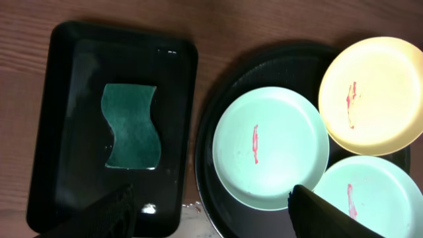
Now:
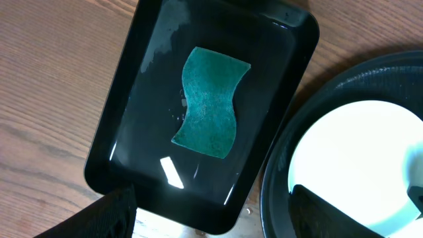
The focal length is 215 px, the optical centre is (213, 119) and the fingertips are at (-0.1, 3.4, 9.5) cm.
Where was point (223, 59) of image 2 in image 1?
[130, 88]
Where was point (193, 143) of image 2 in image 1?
[125, 162]
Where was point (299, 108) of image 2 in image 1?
[206, 111]
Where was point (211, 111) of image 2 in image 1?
[132, 131]
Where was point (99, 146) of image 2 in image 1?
[38, 191]
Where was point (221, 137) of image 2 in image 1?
[147, 151]
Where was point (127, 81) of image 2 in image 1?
[56, 128]
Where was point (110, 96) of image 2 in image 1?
[39, 144]
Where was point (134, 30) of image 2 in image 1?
[49, 83]
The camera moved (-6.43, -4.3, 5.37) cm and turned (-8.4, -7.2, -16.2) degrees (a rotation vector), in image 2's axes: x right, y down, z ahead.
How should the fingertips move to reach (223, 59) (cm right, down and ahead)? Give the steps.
Same point in image 1: (130, 88)
Lens distortion: small
With the camera's turn undone = (130, 88) rotated by (8.4, 7.2, 16.2) degrees = (173, 38)
Shift in x = 173 - 223 = -50 px
Pixels from centre = 173 - 213 = -40 px
Depth = (focal length × move right - pixels from centre × move ahead) / shift = (215 × (-6.43) - (-40) × 5.37) / (-50) = (-1382.45 - (-214.8)) / (-50) = -1167.65 / (-50) = 23.4 cm
Right of the camera = (x - centre x) × depth / focal length = (223 - 213) × 23.4 / 215 = 1.1 cm
Down from the camera = (y - centre y) × depth / focal length = (59 - 119) × 23.4 / 215 = -6.5 cm
Offset = (right, down, depth) - fingertips = (1.1, -6.5, 23.4) - (-0.1, 3.4, 9.5) = (1.2, -9.9, 13.9) cm
If I closed now, would that point be between the fingertips? no
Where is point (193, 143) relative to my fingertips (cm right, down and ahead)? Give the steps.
Same point in image 1: (125, 162)
Lens distortion: small
With the camera's turn undone = (125, 162) rotated by (8.4, 7.2, 16.2) degrees = (152, 108)
Shift in x = 152 - 193 = -41 px
Pixels from centre = 152 - 213 = -61 px
Depth = (focal length × move right - pixels from centre × move ahead) / shift = (215 × (-6.43) - (-61) × 5.37) / (-41) = (-1382.45 - (-327.57)) / (-41) = -1054.88 / (-41) = 25.7 cm
Right of the camera = (x - centre x) × depth / focal length = (193 - 213) × 25.7 / 215 = -2.4 cm
Down from the camera = (y - centre y) × depth / focal length = (143 - 119) × 25.7 / 215 = 2.9 cm
Offset = (right, down, depth) - fingertips = (-2.4, 2.9, 25.7) - (-0.1, 3.4, 9.5) = (-2.3, -0.5, 16.2) cm
If I closed now, would that point be between the fingertips? no
